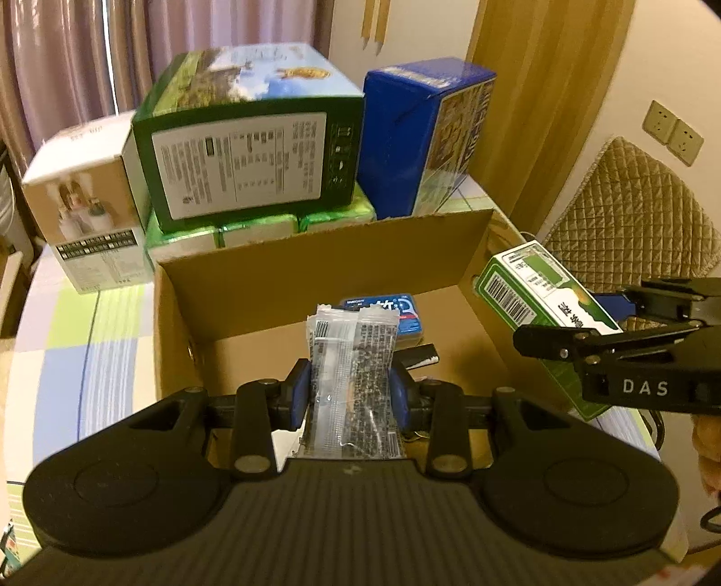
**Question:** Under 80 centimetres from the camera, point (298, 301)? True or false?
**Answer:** true

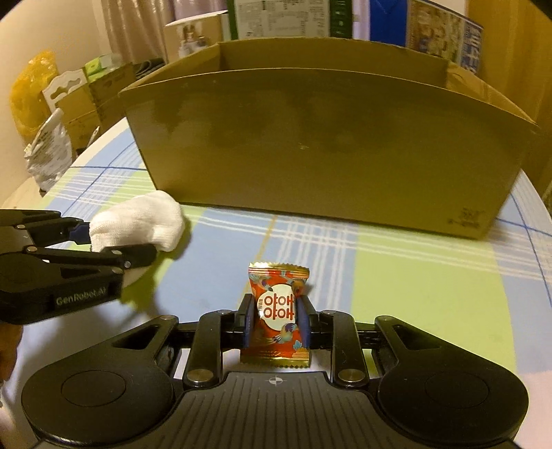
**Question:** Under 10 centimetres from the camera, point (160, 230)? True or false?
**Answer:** false

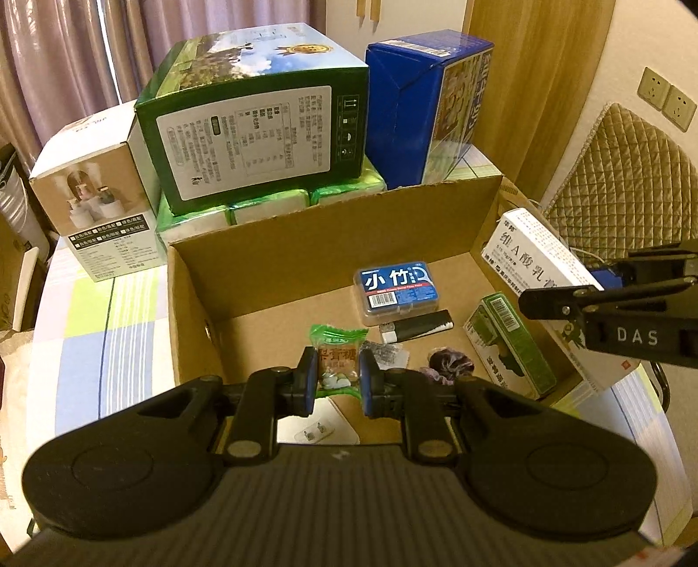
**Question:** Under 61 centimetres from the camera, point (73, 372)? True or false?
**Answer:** true

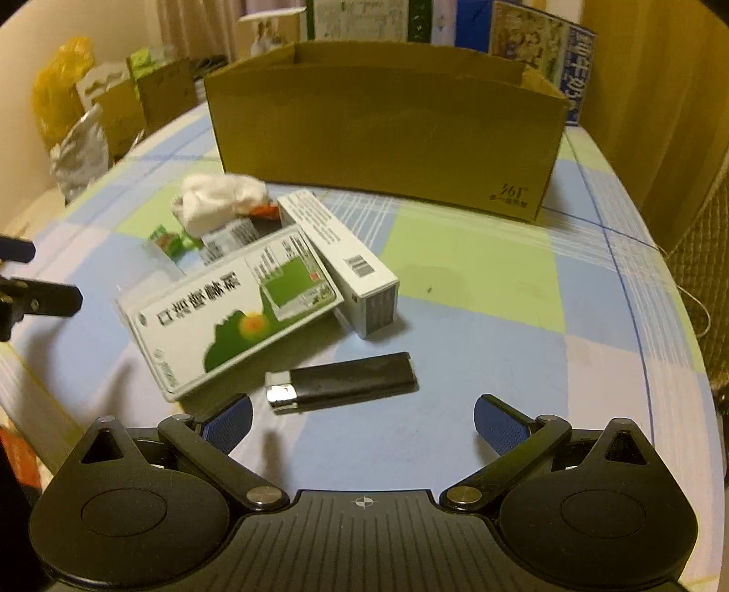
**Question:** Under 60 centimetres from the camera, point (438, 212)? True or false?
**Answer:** true

